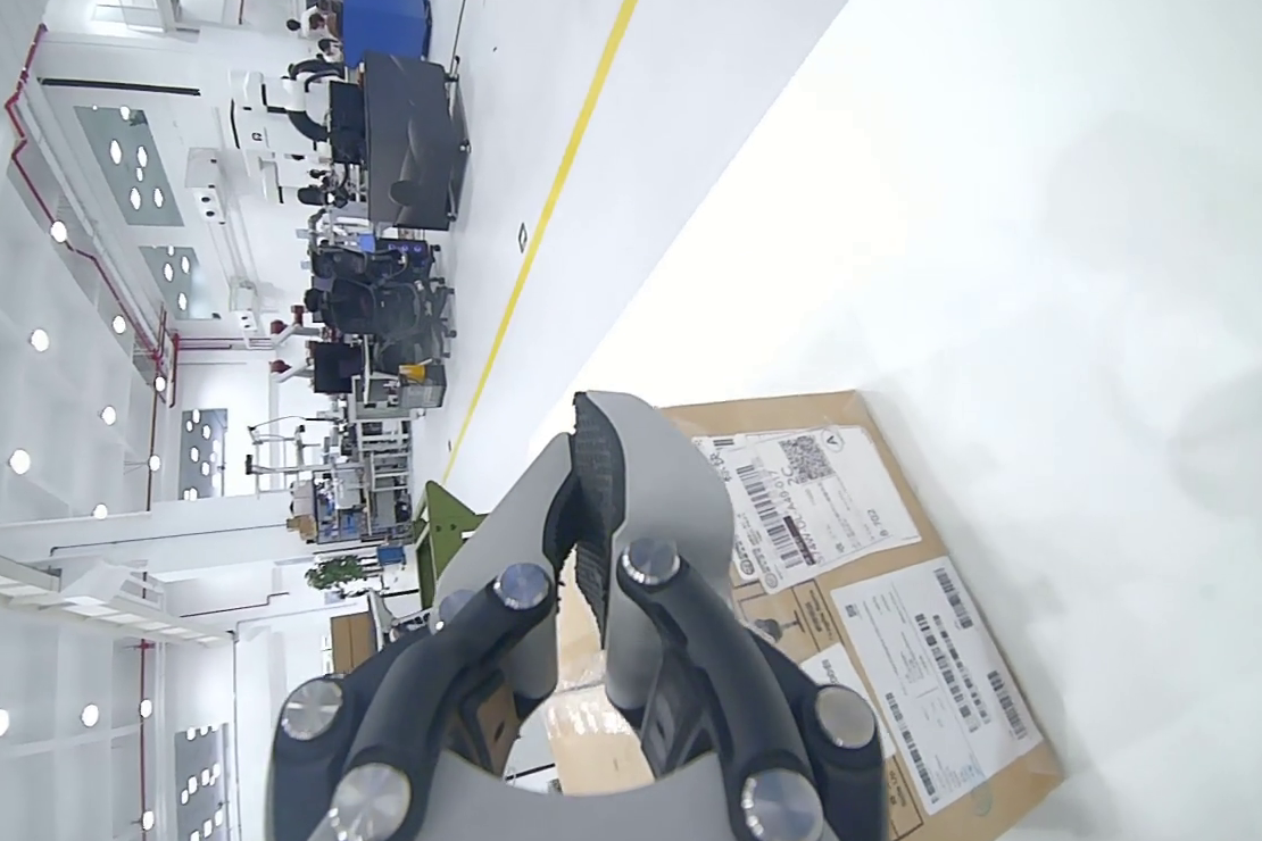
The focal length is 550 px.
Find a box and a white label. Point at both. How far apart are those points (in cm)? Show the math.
Box: pixel (846, 574), depth ≈ 28.1 cm
White label: pixel (952, 704), depth ≈ 25.6 cm
Gap in the image plane ≈ 7.5 cm
Depth gap = 28.1 - 25.6 = 2.5 cm
Distance = √(gap in the image plane² + depth gap²) = √(7.5² + 2.5²) = 7.9 cm
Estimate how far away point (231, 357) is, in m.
6.332
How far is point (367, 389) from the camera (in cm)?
475.7
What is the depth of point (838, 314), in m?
0.358
